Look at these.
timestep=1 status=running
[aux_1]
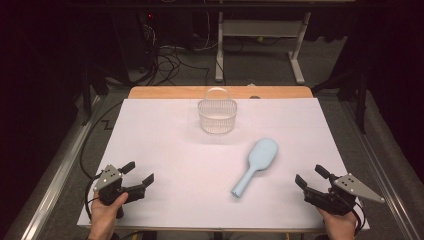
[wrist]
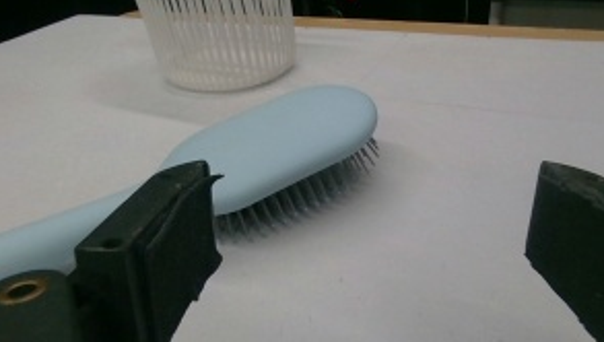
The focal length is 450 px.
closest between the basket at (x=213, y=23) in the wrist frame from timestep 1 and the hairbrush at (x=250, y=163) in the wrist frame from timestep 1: The hairbrush.
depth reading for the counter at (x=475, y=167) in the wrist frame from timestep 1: 9.7 inches.
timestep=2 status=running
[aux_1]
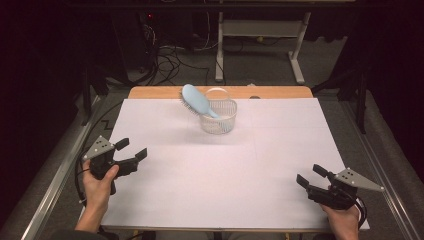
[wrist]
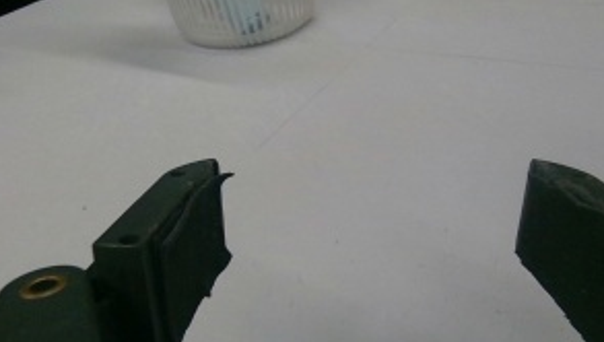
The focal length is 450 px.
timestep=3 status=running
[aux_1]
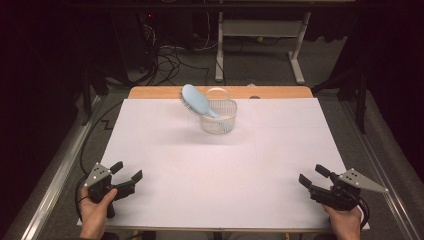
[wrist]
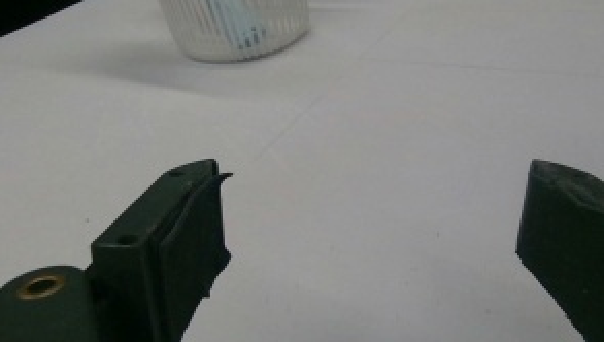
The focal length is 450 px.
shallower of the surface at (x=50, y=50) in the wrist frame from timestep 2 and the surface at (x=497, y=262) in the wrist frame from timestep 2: The surface at (x=497, y=262) in the wrist frame from timestep 2.
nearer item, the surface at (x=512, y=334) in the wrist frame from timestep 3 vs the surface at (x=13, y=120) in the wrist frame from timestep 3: The surface at (x=512, y=334) in the wrist frame from timestep 3.
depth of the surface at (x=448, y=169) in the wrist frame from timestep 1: 9.8 inches.
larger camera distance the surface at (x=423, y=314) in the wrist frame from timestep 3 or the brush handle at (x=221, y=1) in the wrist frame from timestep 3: The brush handle at (x=221, y=1) in the wrist frame from timestep 3.
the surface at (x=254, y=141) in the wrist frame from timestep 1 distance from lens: 8.7 inches.
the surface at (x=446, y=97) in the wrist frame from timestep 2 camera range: 10.0 inches.
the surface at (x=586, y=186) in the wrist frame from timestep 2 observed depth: 3.2 inches.
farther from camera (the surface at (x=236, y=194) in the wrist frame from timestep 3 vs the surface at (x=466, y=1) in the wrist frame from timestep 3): The surface at (x=466, y=1) in the wrist frame from timestep 3.
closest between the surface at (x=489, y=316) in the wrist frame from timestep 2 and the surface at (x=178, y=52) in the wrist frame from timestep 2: The surface at (x=489, y=316) in the wrist frame from timestep 2.
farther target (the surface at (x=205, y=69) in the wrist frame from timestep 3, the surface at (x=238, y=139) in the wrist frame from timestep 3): The surface at (x=205, y=69) in the wrist frame from timestep 3.
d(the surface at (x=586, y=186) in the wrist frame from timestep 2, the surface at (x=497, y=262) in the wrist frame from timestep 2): 3.7 inches.
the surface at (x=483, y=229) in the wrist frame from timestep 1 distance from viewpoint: 8.2 inches.
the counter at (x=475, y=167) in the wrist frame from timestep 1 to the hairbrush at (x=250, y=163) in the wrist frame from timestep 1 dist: 5.0 inches.
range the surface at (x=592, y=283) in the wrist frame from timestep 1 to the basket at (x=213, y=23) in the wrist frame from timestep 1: 12.5 inches.
